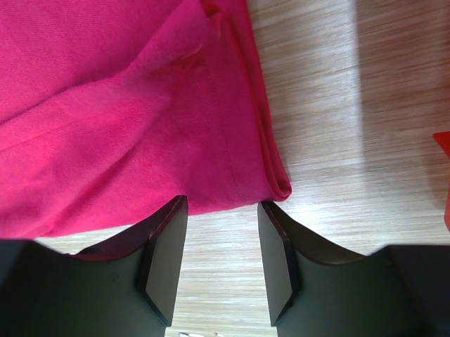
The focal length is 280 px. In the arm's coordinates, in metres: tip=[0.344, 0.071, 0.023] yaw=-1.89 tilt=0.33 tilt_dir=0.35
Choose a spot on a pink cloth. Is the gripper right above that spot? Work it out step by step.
Pink cloth: pixel (135, 107)
Going straight down, the gripper lands at: (222, 196)
Offset right in the picture ≈ -0.044 m
Offset up in the picture ≈ 0.048 m
Picture right, in the arm's axes = (cos(yaw), sin(yaw)) = (cos(-1.89), sin(-1.89)) = (-0.314, -0.949)
Picture up, in the arm's axes = (-sin(yaw), cos(yaw)) = (0.949, -0.314)
Move = offset right × picture right + offset up × picture up = -0.044 × (-0.314, -0.949) + 0.048 × (0.949, -0.314) = (0.059, 0.027) m
Goal = tip + move = (0.344, 0.071) + (0.059, 0.027) = (0.403, 0.098) m
Length of the move = √(0.059² + 0.027²) = 0.065 m
Lined up (within 0.02 m)? 0.065 ≥ 0.02, so no
